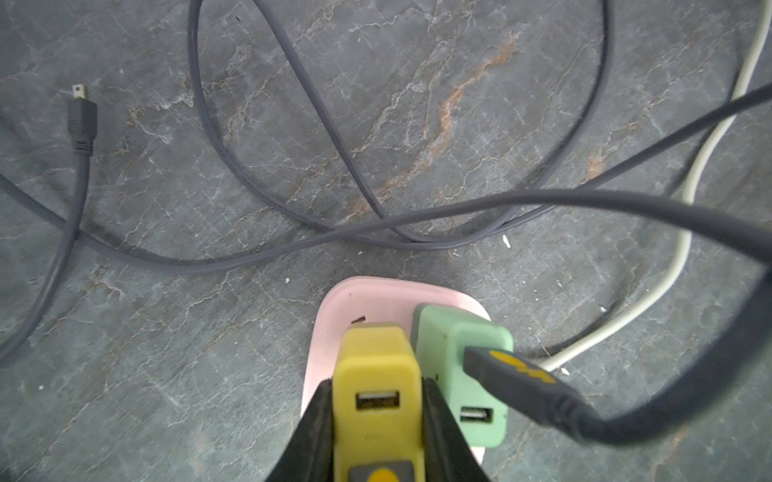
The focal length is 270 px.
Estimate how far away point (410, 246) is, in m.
0.172
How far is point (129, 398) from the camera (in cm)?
14.9
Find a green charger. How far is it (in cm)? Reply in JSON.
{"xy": [456, 325], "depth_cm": 10.6}
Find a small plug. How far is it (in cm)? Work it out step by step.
Position in the image: (81, 109)
Opposite edges: (82, 84), (82, 154)
Span in the image = 154 - 84 = 70 px
True span ≈ 3.9 cm
Distance = focal length · true span / span in the image = 270 · 3.9 / 70 = 15.0 cm
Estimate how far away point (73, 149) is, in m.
0.155
